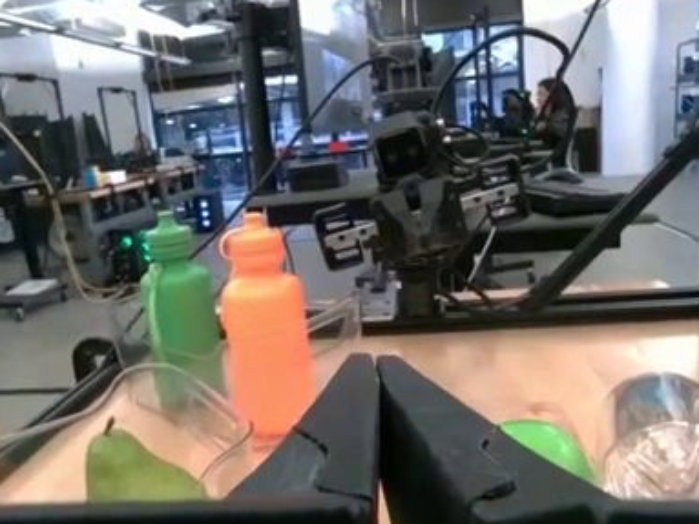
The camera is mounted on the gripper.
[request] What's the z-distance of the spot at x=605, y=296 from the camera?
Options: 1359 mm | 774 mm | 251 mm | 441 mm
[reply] 774 mm
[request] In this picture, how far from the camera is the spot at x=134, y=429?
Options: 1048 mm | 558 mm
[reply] 558 mm
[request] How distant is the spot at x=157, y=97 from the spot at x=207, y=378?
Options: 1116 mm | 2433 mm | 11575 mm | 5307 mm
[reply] 5307 mm
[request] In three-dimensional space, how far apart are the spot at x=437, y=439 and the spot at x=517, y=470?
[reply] 11 mm.
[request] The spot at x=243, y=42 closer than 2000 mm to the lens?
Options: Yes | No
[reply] Yes
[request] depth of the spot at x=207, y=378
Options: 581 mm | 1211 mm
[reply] 581 mm
